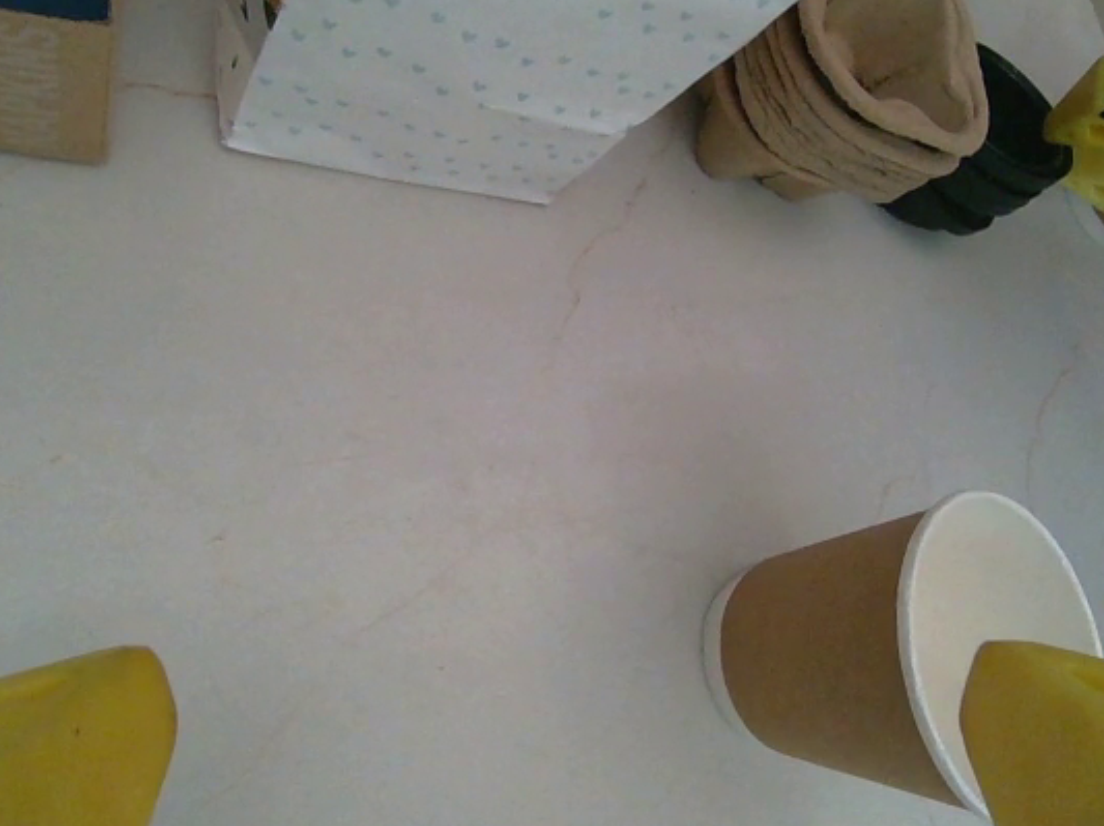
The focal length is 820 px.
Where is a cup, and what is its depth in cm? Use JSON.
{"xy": [844, 642], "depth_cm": 21.8}
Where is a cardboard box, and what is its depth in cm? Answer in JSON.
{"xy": [460, 38], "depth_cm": 20.2}
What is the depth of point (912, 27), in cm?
33.6
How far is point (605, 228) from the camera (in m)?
0.307
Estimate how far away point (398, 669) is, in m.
0.223
